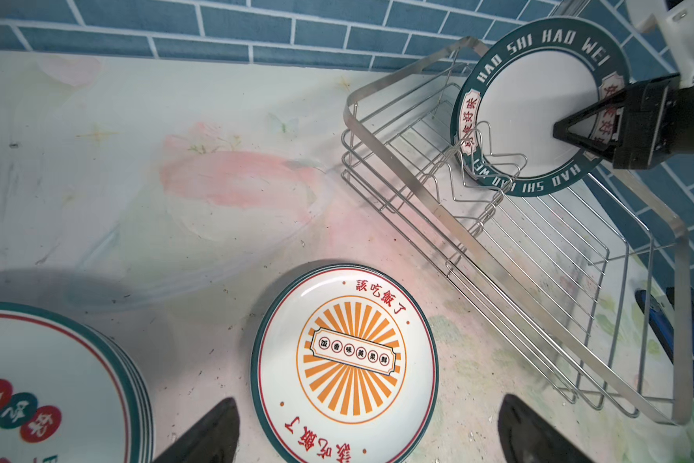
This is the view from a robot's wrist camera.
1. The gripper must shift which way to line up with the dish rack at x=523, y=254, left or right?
Right.
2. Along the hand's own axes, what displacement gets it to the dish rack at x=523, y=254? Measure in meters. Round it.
Right: 0.25m / down: 0.10m / forward: 0.30m.
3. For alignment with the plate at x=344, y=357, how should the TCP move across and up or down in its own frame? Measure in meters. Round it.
Left: 0.02m / down: 0.12m.
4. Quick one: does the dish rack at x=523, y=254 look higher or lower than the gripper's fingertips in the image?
Higher.
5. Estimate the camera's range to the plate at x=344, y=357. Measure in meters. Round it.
0.26m.
